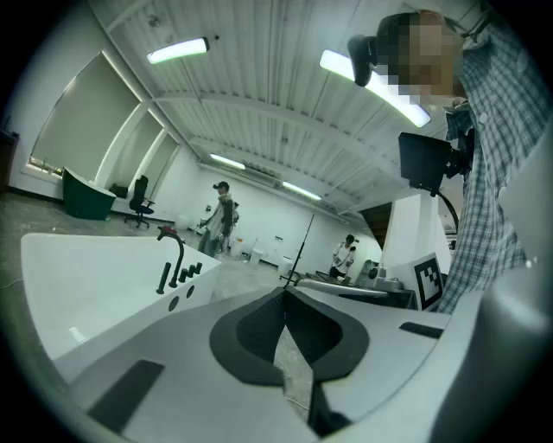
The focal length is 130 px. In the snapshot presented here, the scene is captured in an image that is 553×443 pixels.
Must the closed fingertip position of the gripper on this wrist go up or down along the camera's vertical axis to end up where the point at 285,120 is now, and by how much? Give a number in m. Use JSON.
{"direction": "up", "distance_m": 1.583}

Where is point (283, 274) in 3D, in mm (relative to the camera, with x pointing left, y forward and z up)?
(-103, 4172, -1816)

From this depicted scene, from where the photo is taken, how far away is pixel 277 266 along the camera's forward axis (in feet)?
15.882

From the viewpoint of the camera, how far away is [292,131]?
85.21 inches

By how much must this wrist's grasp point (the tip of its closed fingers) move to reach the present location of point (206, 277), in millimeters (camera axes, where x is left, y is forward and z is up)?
(685, 924, -462)

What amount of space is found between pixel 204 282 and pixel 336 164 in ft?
9.971

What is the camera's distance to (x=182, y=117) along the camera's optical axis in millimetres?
2393

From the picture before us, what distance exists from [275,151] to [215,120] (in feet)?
5.268

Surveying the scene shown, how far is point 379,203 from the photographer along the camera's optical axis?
2.728 metres

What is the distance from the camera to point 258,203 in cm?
488.9

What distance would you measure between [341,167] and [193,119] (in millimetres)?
3815

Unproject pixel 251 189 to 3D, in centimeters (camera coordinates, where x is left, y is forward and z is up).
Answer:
(111.2, 487.7, 118.2)

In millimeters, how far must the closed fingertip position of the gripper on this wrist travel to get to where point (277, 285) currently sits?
3331

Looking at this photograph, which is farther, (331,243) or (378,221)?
(331,243)

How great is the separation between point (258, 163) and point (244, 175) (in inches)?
47.63

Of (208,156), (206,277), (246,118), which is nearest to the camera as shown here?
(206,277)

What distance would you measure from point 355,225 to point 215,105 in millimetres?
6059

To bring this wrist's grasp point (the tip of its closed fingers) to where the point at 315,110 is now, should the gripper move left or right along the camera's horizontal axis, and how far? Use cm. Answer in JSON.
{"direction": "right", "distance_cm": 50.3}

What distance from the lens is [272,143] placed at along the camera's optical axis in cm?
269.9

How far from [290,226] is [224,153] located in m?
3.442

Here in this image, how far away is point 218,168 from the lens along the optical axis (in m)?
4.470

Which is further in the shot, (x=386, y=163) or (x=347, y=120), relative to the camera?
(x=386, y=163)

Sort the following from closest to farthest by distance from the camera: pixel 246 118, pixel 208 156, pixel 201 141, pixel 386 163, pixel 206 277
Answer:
pixel 206 277, pixel 386 163, pixel 246 118, pixel 201 141, pixel 208 156

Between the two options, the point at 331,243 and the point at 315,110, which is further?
the point at 331,243

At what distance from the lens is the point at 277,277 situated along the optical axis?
369.6cm

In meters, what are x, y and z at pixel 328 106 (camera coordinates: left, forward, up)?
(-0.666, 1.408, 1.582)

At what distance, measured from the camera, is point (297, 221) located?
4.994 metres
